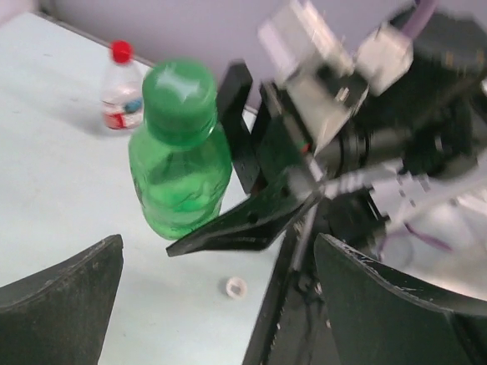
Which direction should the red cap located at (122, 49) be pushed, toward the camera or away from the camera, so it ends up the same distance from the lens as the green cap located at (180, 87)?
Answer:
Toward the camera
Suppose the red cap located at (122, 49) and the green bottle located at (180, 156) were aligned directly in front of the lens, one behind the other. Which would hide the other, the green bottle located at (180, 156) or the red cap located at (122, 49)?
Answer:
The green bottle
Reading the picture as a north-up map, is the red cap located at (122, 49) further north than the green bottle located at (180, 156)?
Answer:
Yes
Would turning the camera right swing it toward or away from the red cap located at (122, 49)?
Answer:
Away from
